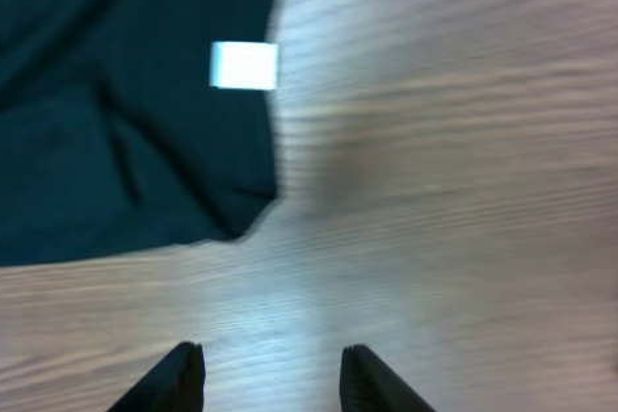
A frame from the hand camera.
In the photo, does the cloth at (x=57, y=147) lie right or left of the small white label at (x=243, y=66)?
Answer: Left
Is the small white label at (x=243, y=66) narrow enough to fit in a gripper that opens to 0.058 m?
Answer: Yep
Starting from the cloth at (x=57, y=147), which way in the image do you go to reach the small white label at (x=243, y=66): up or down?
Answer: Up
